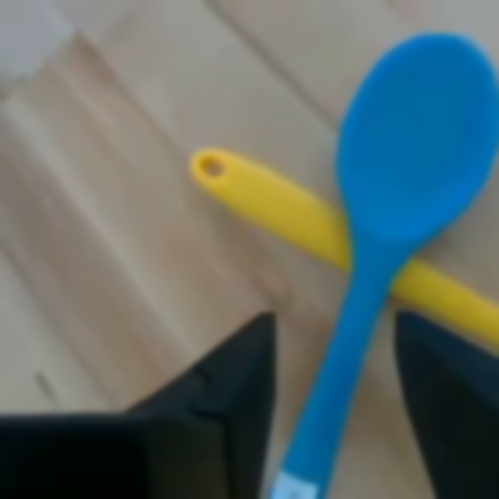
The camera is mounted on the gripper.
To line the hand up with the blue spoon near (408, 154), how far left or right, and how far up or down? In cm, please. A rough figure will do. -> 2 right, then 4 up
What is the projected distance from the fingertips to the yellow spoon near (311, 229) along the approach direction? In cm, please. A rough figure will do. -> 4
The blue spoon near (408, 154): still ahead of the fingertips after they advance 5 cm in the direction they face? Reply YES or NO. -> NO.
